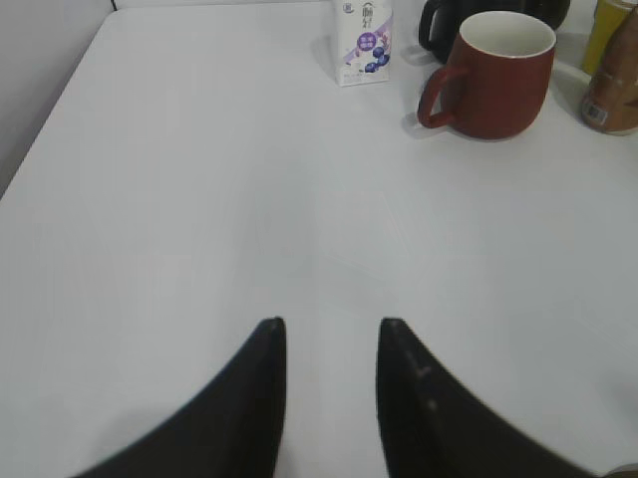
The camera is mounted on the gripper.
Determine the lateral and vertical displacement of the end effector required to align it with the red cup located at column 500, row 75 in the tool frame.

Right 0.141 m and up 0.041 m

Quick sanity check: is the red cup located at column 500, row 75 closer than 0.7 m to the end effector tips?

Yep

